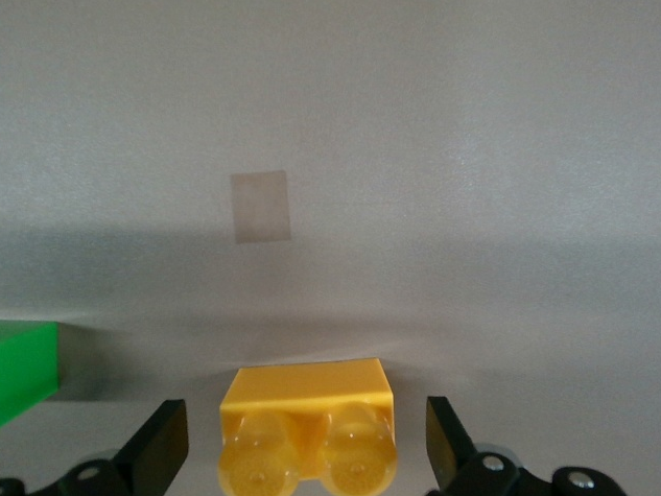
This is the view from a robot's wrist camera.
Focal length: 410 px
Query: How far from the camera would you say pixel [398, 220] is (mm)? Format: JSON
Result: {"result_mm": 175}
Query: What distance is there between pixel [346, 261] and pixel [253, 363] (mm)? Format: JSON
Result: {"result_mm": 60}
Query: I want to know how far pixel [144, 58] is from pixel [398, 220]. (in mm) Format: JSON
Result: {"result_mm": 125}
Query: So is pixel [109, 50] further from the camera than 300 mm, would you say? Format: JSON
Result: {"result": false}
Query: Work out how far pixel [213, 68] is from the camera's viewpoint. (in mm) Format: JSON
Result: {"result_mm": 169}
Query: Camera distance of pixel [346, 261] (mm)? Format: JSON
Result: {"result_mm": 175}
